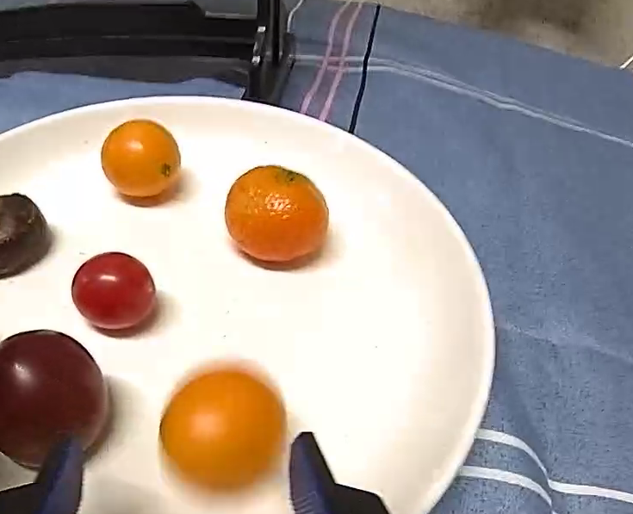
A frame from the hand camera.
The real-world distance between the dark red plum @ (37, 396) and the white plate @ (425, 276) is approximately 5.7 inches.
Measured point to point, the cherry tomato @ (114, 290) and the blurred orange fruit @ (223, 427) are 2.7 inches apart.
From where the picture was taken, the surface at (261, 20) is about 12.3 inches away.
